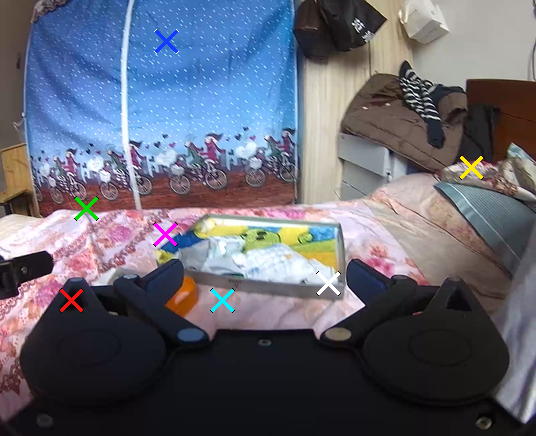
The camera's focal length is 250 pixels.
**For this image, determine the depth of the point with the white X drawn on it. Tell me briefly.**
Around 16.2 inches.

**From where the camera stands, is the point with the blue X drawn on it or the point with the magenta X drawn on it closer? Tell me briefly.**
The point with the magenta X drawn on it is nearer.

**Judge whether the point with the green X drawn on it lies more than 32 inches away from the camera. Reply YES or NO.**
YES

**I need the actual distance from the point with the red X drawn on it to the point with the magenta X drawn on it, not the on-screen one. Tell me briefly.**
Straight line: 22.7 inches.

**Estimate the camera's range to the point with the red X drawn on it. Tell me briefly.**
2.6 inches from the camera.

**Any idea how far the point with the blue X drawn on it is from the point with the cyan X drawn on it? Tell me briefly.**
Approximately 46.0 inches.

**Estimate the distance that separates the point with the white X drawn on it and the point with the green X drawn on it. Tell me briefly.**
It's about 49.4 inches.

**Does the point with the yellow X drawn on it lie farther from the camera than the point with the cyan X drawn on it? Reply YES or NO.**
YES

